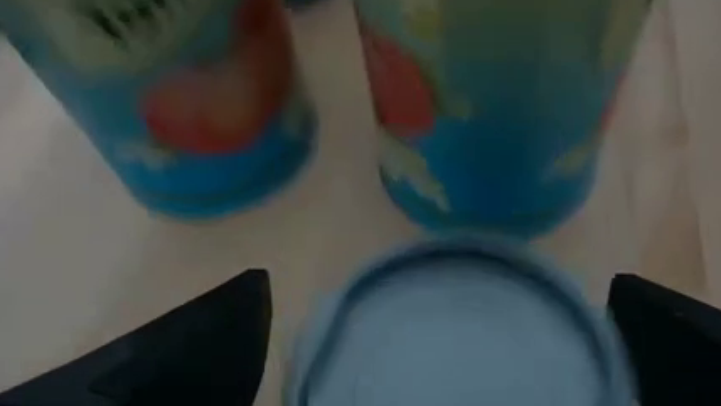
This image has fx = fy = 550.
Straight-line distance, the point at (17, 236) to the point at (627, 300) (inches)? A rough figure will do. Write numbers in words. Fifteen inches
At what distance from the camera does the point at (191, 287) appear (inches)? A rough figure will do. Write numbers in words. Thirteen inches
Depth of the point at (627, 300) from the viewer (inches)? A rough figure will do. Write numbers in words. Four inches
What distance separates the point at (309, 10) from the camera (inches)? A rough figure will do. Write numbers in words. Eighteen inches
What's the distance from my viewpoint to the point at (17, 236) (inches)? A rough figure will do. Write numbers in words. Fourteen inches
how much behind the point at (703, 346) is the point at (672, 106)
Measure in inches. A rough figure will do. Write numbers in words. Eleven inches
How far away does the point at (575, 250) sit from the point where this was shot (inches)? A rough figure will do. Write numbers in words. Twelve inches
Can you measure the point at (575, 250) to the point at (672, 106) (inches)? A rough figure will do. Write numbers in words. Six inches
